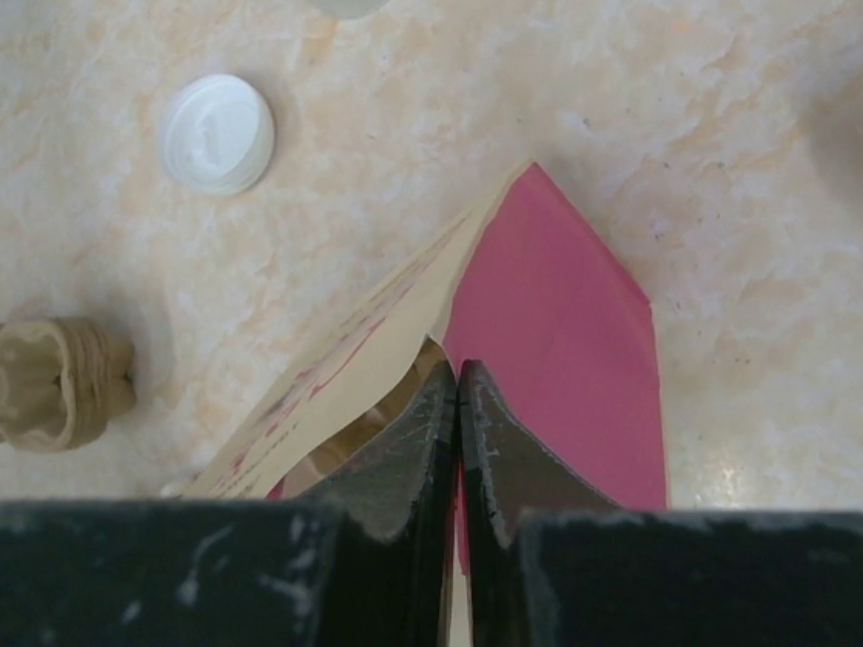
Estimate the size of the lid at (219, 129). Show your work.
Physical span ~ 8.8 cm
Opposite edges: (202, 190), (235, 78)
Span in pixels = sqrt((235 - 202)**2 + (190 - 78)**2) = 117 px
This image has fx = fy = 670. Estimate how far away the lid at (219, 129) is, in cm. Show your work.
Depth = focal length * physical span / span in pixels = 670 * 8.8 / 117 = 50.4 cm
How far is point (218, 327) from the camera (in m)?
0.54
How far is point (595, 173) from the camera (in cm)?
40.3
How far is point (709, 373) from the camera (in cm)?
37.2
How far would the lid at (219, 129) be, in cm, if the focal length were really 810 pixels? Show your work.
Depth = focal length * physical span / span in pixels = 810 * 8.8 / 117 = 60.9 cm
